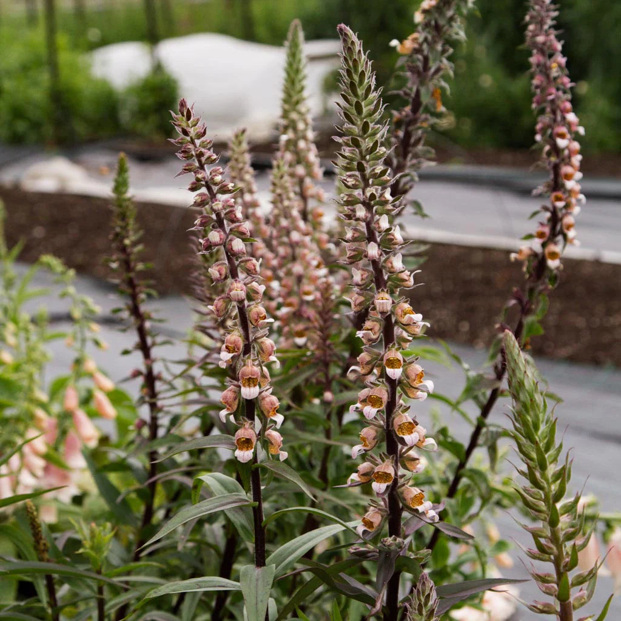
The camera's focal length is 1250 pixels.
<question>For the tall flower stalk at (232, 308) and the plant stem at (148, 386), whose distance to the camera is larger?</question>
<answer>plant stem</answer>
<question>Tell me the distance between the tall flower stalk at (232, 308) and the narrow green foliage at (547, 492). (Unit: centimeters) Digits only.</question>
<answer>27.8</answer>
<question>What's the distance from my viewpoint to the green leaf at (202, 512) in centimeters? Digits only.</question>
<answer>90.8</answer>
